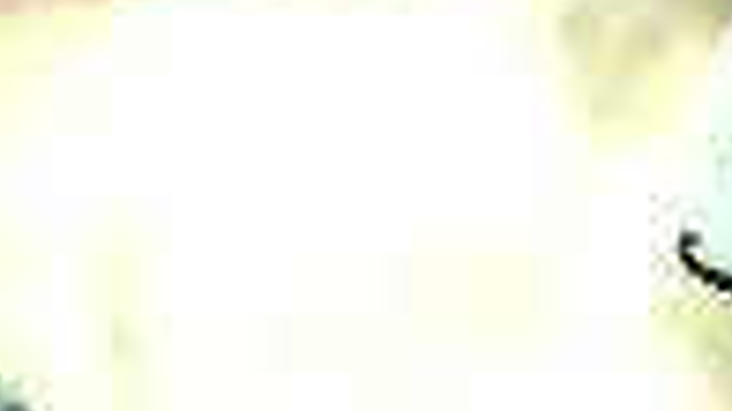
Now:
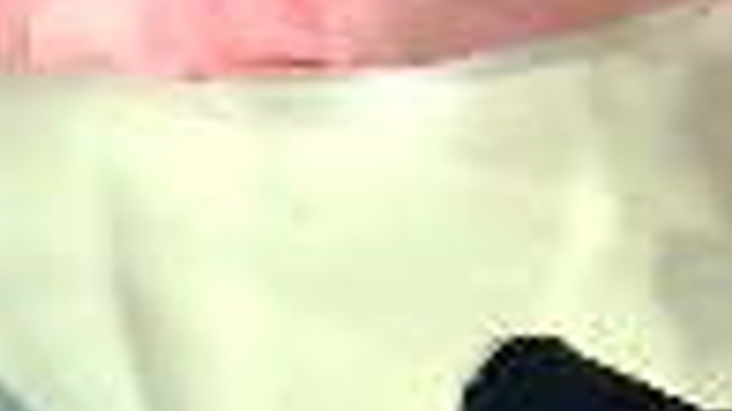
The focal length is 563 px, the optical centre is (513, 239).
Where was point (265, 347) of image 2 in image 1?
[226, 376]
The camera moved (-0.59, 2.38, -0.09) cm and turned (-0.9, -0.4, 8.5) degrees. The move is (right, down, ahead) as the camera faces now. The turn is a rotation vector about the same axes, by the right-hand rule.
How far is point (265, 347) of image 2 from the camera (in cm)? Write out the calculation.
In image 1: (226, 376)
Lens distortion: too large to triangulate
Estimated depth ≈ 20.2 cm
